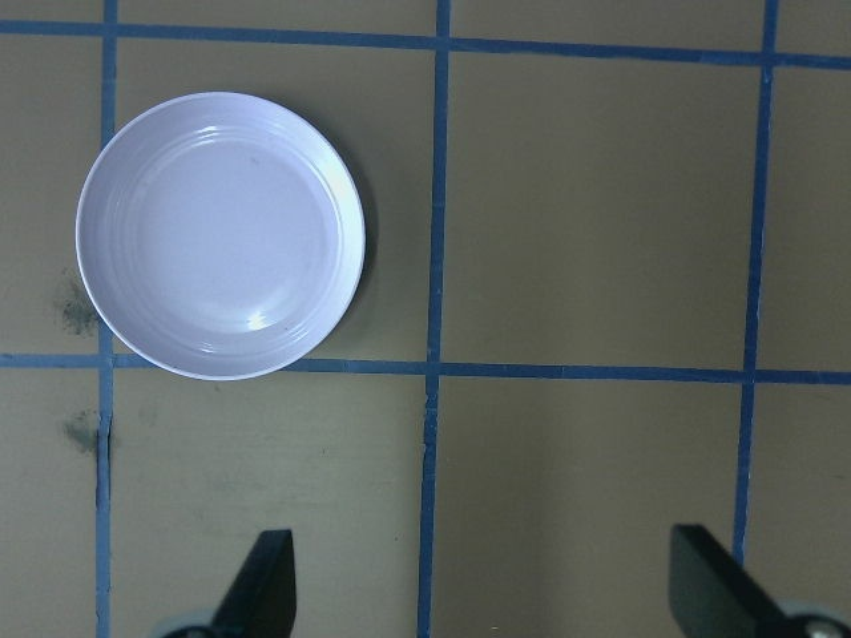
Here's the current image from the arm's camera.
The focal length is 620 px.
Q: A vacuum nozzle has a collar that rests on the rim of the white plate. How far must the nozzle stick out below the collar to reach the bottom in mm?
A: 22
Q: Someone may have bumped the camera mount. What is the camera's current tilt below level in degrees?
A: 87
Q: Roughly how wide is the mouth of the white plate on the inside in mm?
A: 190
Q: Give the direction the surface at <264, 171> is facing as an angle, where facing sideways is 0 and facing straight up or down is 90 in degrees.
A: 87
